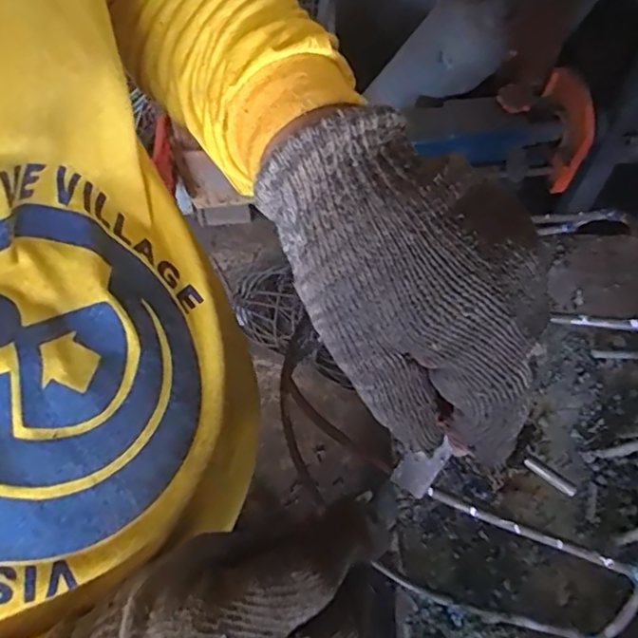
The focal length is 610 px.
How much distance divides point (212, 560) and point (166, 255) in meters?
0.14

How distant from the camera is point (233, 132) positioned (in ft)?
0.88

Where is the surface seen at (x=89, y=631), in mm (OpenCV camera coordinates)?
(-90, 123, 239)

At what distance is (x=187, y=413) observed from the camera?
0.28 metres

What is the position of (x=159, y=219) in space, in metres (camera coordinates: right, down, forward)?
(-0.075, -0.046, 0.286)

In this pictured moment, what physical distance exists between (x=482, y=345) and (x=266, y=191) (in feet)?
0.34

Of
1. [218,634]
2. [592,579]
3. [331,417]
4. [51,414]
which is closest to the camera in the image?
[218,634]

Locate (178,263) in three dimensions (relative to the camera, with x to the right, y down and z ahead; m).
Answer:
(-0.066, -0.026, 0.290)

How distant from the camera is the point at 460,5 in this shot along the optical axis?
1057mm

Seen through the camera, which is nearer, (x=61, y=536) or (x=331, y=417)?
(x=61, y=536)

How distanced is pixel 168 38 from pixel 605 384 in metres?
0.32

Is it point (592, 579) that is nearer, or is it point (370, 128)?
point (370, 128)

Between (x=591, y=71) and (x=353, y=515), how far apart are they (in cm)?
129.3

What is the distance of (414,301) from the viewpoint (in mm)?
215

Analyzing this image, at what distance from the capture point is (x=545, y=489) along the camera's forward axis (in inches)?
13.72

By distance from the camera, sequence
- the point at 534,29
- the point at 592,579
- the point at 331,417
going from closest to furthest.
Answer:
1. the point at 592,579
2. the point at 534,29
3. the point at 331,417

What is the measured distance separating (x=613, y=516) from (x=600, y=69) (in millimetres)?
1166

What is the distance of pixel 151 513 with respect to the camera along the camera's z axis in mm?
266

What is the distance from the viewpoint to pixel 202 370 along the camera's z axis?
289 mm

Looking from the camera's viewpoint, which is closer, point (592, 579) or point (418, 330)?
point (418, 330)

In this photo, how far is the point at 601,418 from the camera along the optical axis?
14.47 inches

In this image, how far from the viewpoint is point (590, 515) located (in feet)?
1.12

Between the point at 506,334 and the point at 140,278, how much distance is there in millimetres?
155
